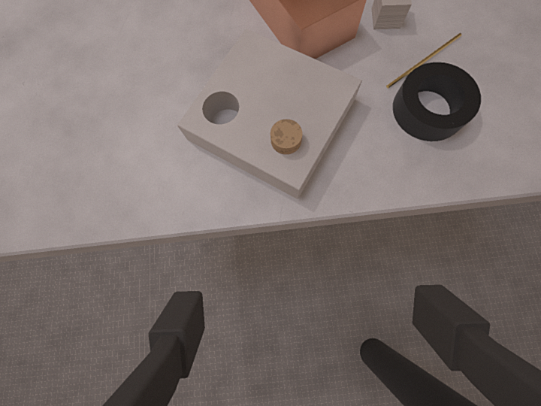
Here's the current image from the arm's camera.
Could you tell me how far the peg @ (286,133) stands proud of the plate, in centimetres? Around 1 centimeter.
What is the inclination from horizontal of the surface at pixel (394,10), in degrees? Around 90°.
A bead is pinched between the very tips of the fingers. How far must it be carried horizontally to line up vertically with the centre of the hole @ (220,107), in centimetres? Around 14 centimeters.
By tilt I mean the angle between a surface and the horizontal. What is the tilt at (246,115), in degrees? Around 0°.
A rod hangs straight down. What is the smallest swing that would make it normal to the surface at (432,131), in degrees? Around 89°.
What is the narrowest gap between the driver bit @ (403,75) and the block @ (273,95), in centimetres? Around 3 centimeters.
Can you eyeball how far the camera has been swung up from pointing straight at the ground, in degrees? Around 14°.
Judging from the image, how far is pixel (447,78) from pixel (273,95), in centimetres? Around 13 centimeters.
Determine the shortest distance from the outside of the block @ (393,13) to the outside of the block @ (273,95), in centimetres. Around 7 centimeters.
